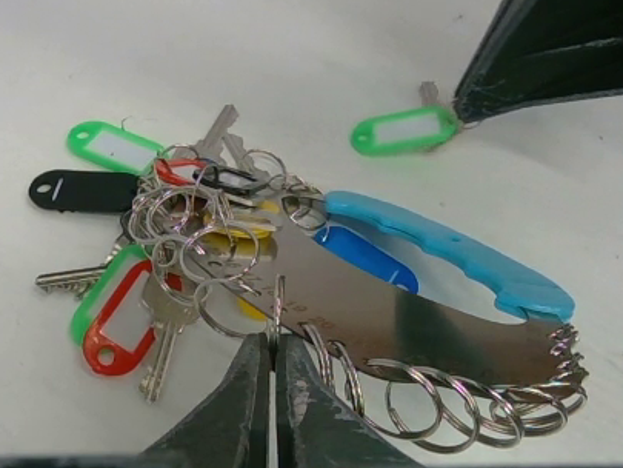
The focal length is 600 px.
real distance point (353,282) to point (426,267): 3.2 inches
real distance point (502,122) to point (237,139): 5.4 inches
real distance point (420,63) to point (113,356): 8.9 inches
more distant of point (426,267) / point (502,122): point (502,122)
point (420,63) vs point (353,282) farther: point (420,63)
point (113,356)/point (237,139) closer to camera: point (113,356)
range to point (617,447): 8.9 inches
